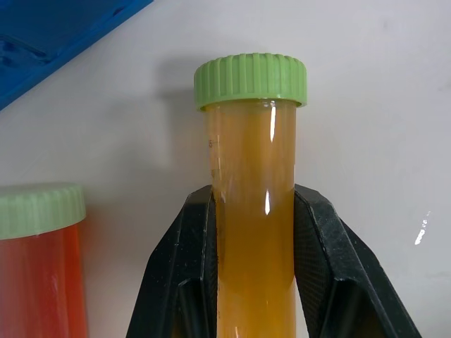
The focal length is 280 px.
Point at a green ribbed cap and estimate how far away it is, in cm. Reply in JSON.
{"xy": [256, 75], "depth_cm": 7.5}
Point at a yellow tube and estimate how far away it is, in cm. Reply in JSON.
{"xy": [251, 132], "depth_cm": 7.9}
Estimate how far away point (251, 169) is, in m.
0.08
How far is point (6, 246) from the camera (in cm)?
9.1
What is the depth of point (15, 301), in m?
0.09
